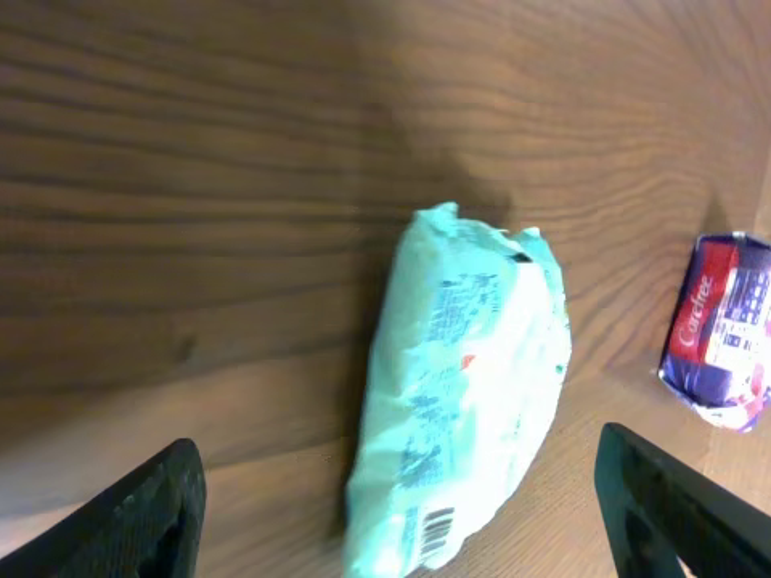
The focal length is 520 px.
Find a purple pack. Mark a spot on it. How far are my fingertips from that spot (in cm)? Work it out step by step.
Where the fingertips would meet: pixel (386, 478), depth ≈ 9.5 cm
Purple pack: pixel (736, 339), depth ≈ 36.4 cm
Ahead = object depth - fingertip depth = 36.4 - 9.5 = 26.9 cm
Right of the fingertips ≈ 24.6 cm
Down from the fingertips ≈ 0.2 cm
Straight-line distance = sqrt(ahead^2 + right^2 + down^2) = sqrt(26.9^2 + 24.6^2 + 0.2^2) = 36.5 cm
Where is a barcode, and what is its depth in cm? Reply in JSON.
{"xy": [440, 519], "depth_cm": 14.4}
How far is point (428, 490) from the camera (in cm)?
14.0
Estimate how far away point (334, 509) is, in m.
0.17
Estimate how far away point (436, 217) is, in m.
0.15
